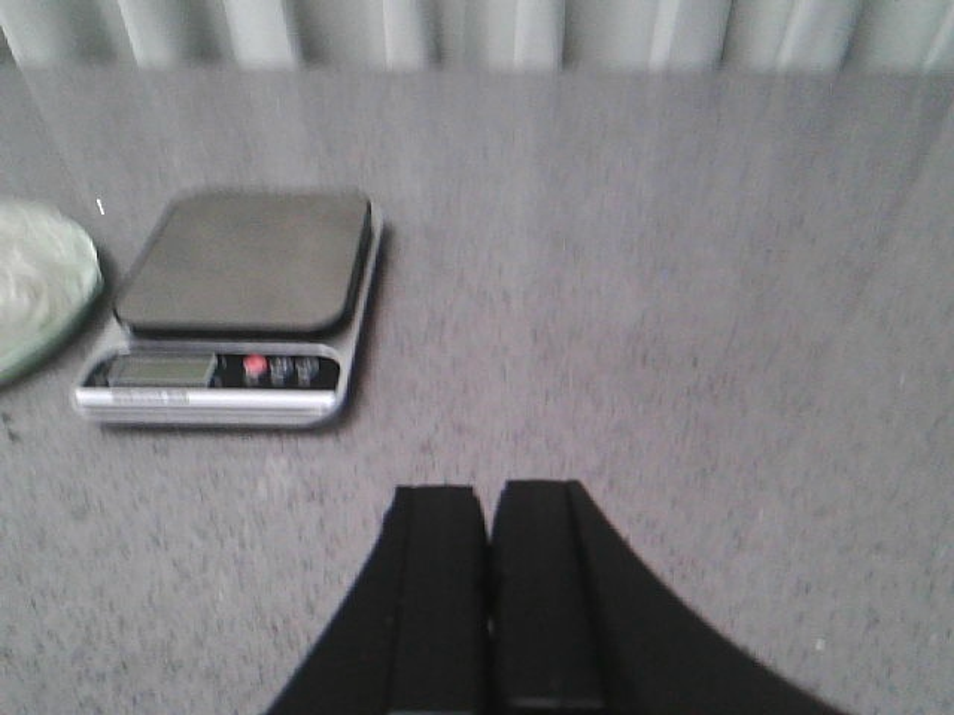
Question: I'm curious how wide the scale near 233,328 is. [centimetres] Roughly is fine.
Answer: 14 centimetres

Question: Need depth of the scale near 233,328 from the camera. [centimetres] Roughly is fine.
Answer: 42 centimetres

